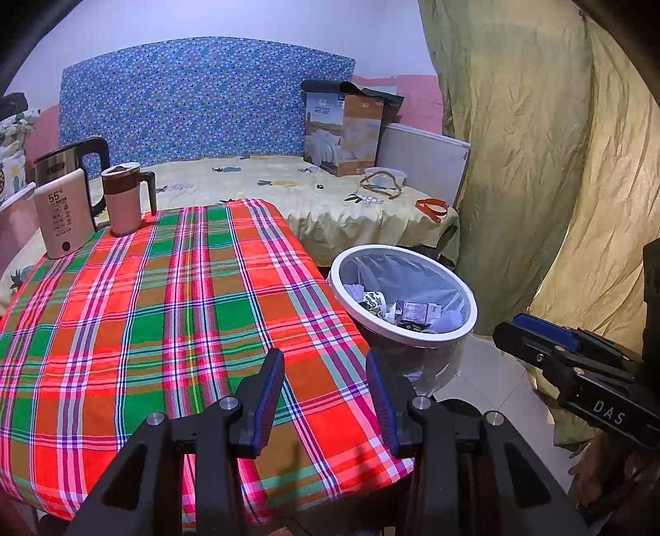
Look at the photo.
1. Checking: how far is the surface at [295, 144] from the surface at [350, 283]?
1440 millimeters
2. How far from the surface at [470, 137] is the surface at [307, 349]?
1246 millimeters
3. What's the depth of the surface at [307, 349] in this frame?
255 millimeters
